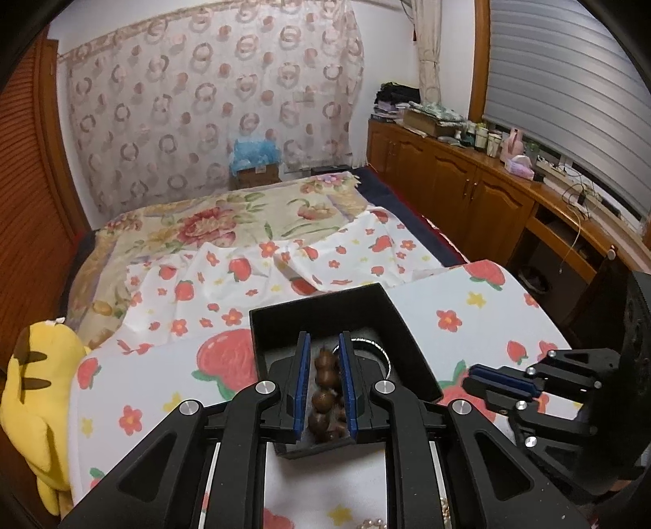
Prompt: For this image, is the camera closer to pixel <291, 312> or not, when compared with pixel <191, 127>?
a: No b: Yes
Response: b: Yes

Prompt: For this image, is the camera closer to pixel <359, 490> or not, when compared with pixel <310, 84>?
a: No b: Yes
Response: b: Yes

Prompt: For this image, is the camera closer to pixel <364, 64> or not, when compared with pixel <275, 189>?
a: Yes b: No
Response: b: No

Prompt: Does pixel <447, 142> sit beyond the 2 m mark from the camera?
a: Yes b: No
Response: b: No

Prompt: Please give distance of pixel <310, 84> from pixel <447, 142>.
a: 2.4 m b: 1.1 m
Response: b: 1.1 m

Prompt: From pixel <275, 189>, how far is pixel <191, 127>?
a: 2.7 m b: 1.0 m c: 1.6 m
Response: b: 1.0 m

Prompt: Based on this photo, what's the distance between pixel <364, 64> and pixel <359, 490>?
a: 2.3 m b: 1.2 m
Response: a: 2.3 m

